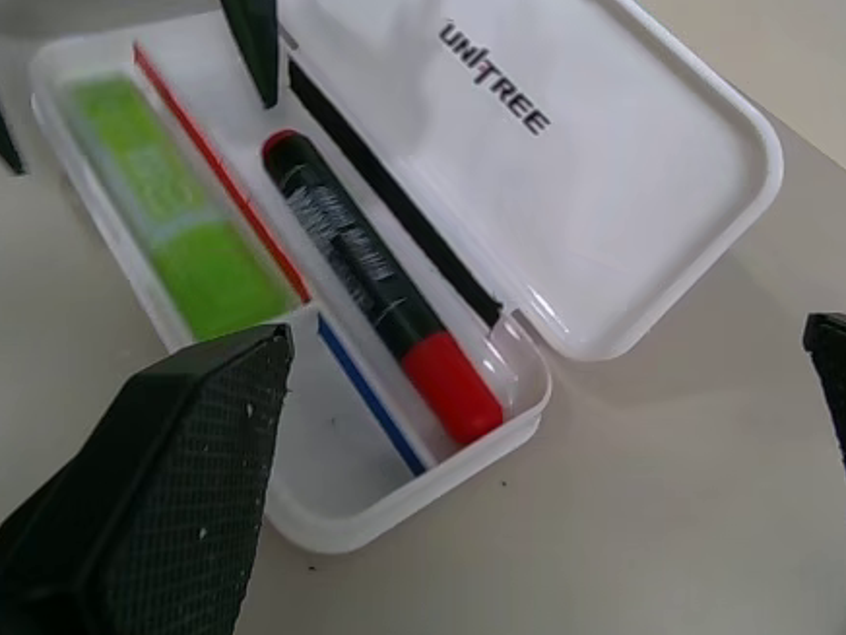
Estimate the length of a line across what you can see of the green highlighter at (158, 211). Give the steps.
Physical size: about 2.6 cm
Opposite edges: (131, 230), (200, 184)
Size in the image = sqrt((200 - 131)^2 + (230 - 184)^2) = 83 px
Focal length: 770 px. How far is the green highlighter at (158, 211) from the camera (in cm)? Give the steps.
Distance = focal length * physical size / size in the image = 770 * 2.6 / 83 = 24.1 cm
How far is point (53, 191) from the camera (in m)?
0.24
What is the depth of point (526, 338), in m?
0.24
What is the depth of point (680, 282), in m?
0.21
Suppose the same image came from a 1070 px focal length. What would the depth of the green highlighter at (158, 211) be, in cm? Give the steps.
Distance = focal length * physical size / size in the image = 1070 * 2.6 / 83 = 33.5 cm
